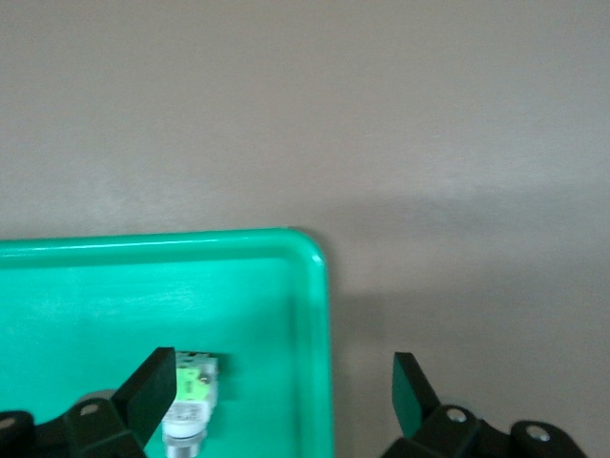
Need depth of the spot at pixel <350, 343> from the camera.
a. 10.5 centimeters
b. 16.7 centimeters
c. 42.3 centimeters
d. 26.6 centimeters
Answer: d.
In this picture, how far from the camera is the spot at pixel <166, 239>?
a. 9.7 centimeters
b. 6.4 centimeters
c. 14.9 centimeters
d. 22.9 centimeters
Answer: d.
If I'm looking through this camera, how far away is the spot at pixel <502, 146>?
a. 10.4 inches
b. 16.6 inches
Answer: a.
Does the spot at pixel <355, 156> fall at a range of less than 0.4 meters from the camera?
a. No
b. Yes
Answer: b.
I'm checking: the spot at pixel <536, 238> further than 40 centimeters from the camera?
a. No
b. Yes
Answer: a.
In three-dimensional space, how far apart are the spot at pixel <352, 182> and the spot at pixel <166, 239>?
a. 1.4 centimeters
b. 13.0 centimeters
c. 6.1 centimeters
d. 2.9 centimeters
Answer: b.
